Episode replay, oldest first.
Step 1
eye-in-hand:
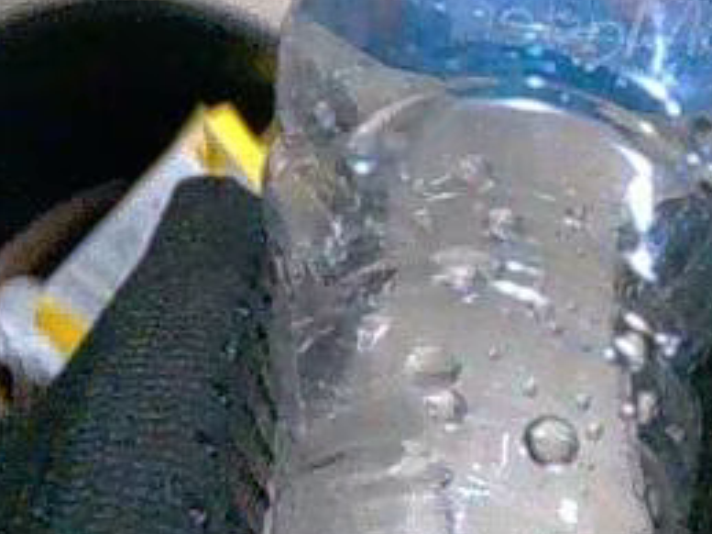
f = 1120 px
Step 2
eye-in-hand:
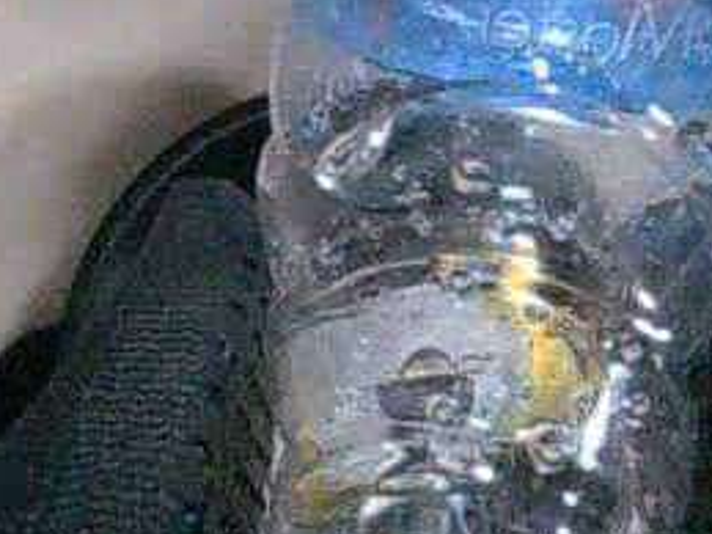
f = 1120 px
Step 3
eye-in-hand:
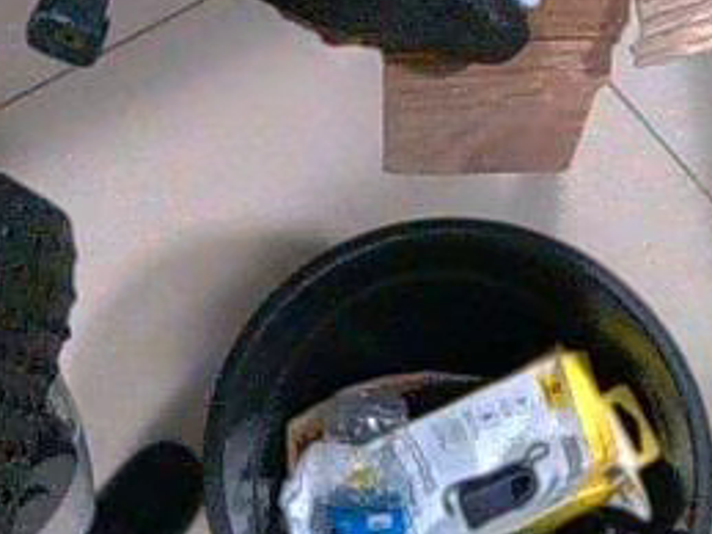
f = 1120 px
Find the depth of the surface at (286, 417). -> 67.5 cm
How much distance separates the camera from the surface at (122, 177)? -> 89.5 cm
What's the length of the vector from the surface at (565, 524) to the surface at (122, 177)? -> 44.5 cm
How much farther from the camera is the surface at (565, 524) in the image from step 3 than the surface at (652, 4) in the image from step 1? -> 58.5 cm
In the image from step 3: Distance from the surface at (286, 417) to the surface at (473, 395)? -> 11.1 cm
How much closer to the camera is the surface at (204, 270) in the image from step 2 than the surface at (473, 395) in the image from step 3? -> 57.8 cm
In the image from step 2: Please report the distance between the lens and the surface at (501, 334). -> 8.0 cm
